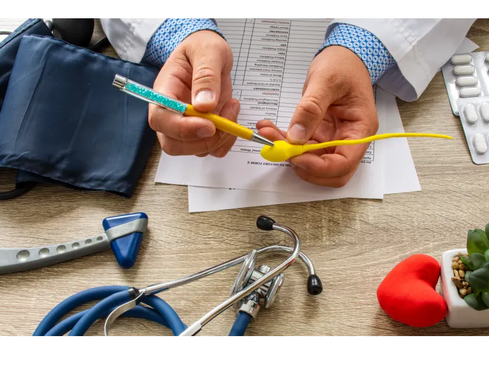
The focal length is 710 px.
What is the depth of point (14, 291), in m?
0.594
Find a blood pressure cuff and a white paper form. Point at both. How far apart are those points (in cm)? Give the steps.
Blood pressure cuff: at (72, 118), depth ≈ 64.5 cm
White paper form: at (389, 157), depth ≈ 64.8 cm
Difference in the image plane ≈ 29.2 cm
Depth difference = 64.8 - 64.5 = 0.3 cm
Total distance = sqrt(difference in the image plane^2 + depth difference^2) = sqrt(29.2^2 + 0.3^2) = 29.2 cm
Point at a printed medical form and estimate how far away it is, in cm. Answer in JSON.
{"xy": [272, 101], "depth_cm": 68.8}
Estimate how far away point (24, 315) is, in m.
0.582
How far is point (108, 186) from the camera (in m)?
0.632
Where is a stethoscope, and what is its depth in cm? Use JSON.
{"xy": [160, 313], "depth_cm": 55.9}
